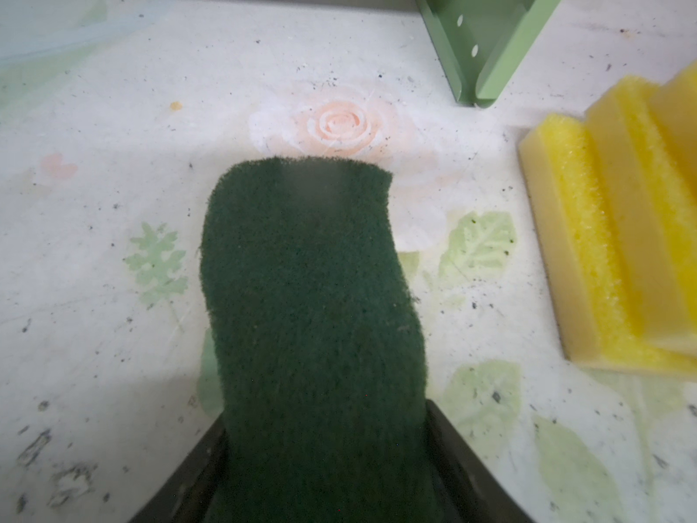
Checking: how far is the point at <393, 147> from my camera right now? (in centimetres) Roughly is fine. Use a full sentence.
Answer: The distance from the camera to the point at <393, 147> is 16 centimetres.
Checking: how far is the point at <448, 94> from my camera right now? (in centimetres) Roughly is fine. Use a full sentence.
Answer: The distance from the camera to the point at <448, 94> is 19 centimetres.
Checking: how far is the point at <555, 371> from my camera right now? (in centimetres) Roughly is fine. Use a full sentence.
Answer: The distance from the camera to the point at <555, 371> is 13 centimetres.
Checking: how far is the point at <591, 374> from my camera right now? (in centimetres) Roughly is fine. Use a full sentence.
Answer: The distance from the camera to the point at <591, 374> is 13 centimetres.
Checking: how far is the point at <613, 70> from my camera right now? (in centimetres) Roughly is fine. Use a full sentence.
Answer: The distance from the camera to the point at <613, 70> is 23 centimetres.
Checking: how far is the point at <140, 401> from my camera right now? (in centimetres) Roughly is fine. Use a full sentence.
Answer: The distance from the camera to the point at <140, 401> is 10 centimetres.
